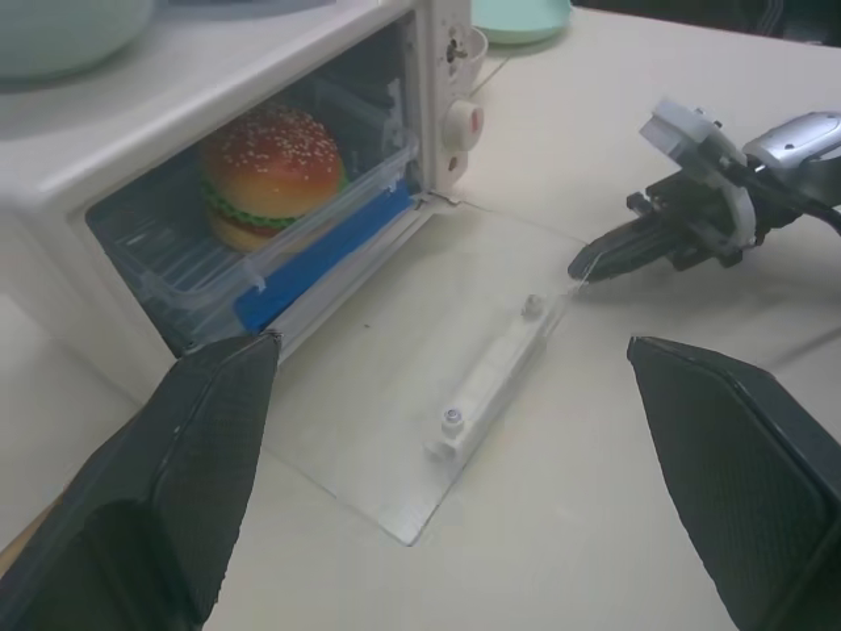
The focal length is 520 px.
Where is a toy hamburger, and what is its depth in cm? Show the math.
Pixel: (272, 163)
Endpoints: (208, 209), (325, 129)
Span in the image = sqrt((325 - 208)**2 + (209 - 129)**2) = 142 px
Real span ~ 8.4 cm
Depth = focal length * real span / span in the image = 520 * 8.4 / 142 = 30.8 cm
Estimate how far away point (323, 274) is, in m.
0.31
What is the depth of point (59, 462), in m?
0.30
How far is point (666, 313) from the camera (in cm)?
34.7
